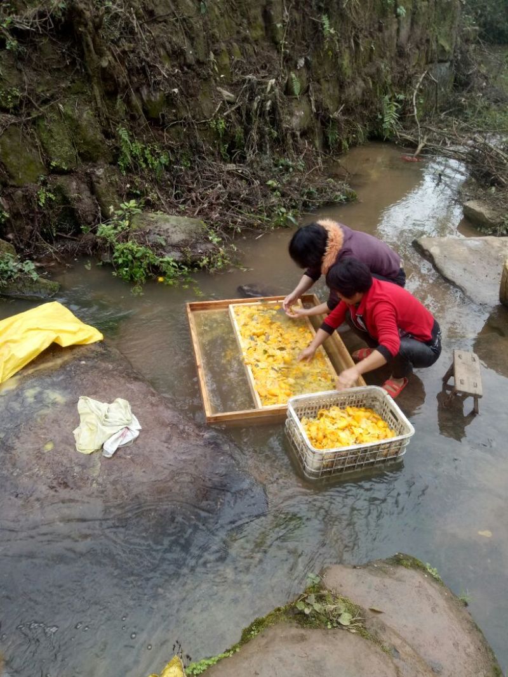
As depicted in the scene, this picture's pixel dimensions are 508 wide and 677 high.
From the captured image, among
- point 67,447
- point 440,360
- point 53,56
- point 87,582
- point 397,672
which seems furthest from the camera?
point 53,56

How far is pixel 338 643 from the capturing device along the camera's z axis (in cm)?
235

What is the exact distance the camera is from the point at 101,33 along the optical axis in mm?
6102

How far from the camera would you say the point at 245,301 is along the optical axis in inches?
205

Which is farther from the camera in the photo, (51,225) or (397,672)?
(51,225)

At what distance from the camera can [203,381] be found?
4121 mm

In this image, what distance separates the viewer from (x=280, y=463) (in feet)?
11.9

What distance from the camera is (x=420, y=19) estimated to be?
12.1 metres

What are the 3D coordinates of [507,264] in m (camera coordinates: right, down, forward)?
(3.03, -0.89, 5.33)

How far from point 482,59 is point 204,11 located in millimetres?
11606

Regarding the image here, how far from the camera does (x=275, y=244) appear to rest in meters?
6.96

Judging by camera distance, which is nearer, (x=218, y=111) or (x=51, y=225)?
(x=51, y=225)

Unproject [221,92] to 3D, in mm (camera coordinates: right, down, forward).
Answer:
(-559, -4292, 7781)

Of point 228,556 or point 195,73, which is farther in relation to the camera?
point 195,73

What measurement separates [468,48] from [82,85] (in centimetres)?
1325

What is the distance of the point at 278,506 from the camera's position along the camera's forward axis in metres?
3.29

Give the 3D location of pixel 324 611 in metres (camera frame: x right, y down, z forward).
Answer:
(0.41, 1.56, 2.56)

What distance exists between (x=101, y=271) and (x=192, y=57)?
4111 millimetres

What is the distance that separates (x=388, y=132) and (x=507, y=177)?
3723 mm

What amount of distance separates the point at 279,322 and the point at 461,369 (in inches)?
74.3

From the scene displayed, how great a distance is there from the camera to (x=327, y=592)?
271cm

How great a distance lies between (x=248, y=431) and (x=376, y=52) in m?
11.1

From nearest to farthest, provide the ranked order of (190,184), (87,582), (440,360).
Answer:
(87,582)
(440,360)
(190,184)
